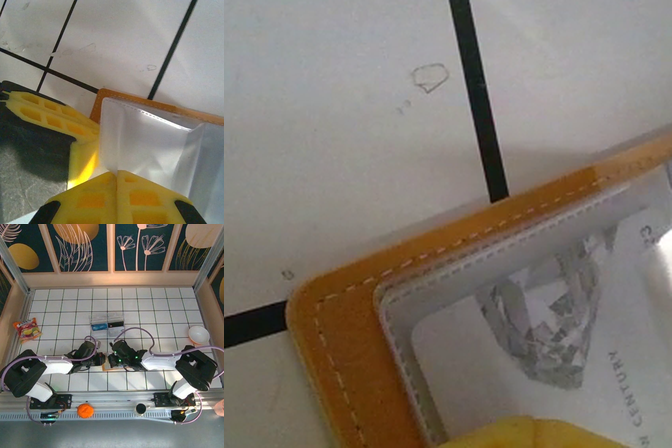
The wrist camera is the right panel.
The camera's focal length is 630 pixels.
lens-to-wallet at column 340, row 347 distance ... 9 cm.
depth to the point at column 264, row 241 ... 9 cm.
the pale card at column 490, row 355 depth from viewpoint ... 10 cm.
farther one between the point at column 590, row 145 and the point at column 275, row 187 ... The point at column 590, row 145.
